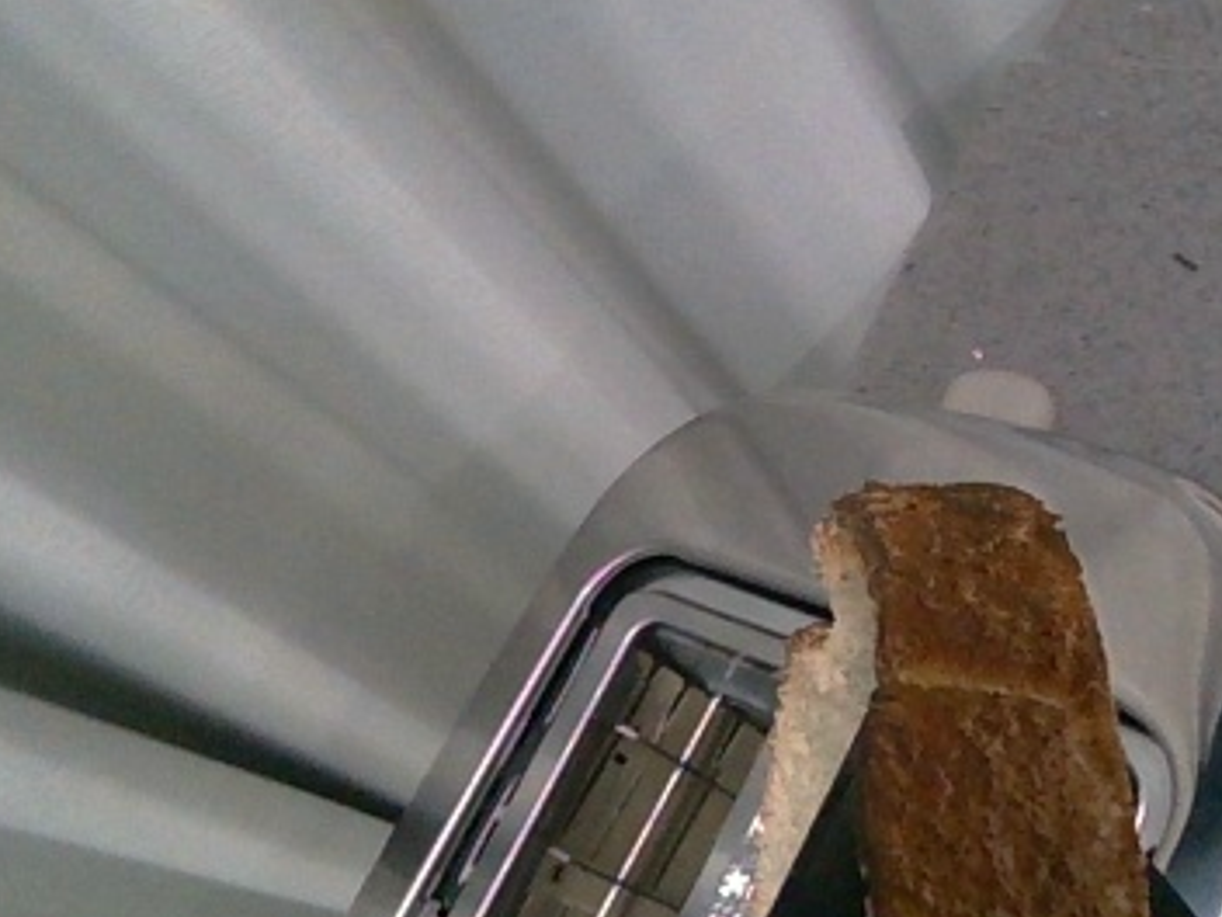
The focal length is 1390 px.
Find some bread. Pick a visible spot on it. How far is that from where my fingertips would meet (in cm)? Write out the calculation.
Where the fingertips would meet: at (901, 741), depth: about 10.0 cm
Bread: at (1005, 866), depth: about 6.9 cm
Forward = object depth - fingertip depth = 6.9 - 10.0 = -3.1 cm
Right of the fingertips: about 0.3 cm
Down from the fingertips: about -0.1 cm
Total distance = sqrt(forward^2 + right^2 + down^2) = sqrt((-3.1)^2 + 0.3^2 + (-0.1)^2) = 3.1 cm
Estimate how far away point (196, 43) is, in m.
0.316
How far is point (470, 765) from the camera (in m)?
0.266
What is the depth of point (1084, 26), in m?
0.555
